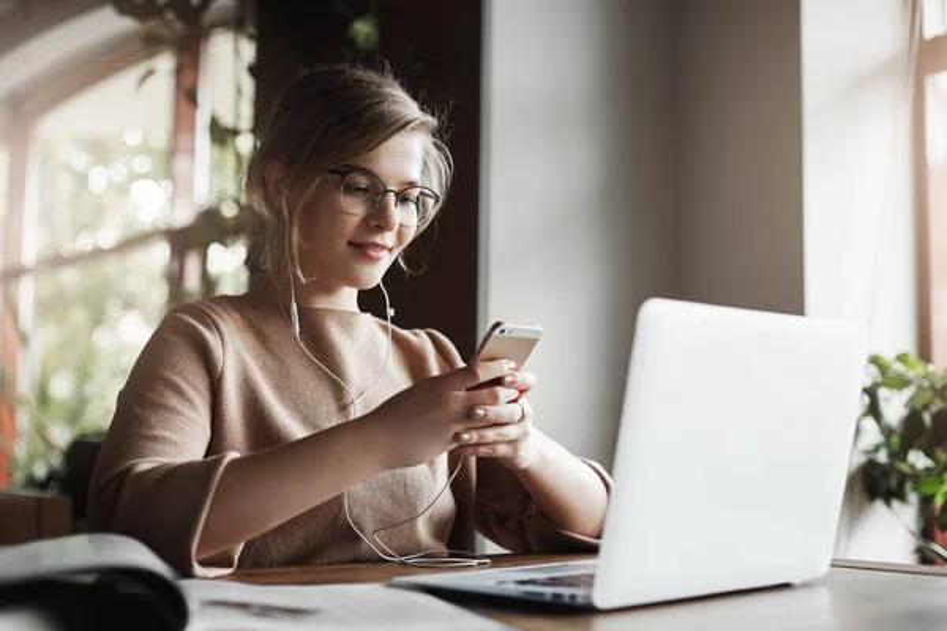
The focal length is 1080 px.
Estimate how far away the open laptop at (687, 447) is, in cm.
85.0
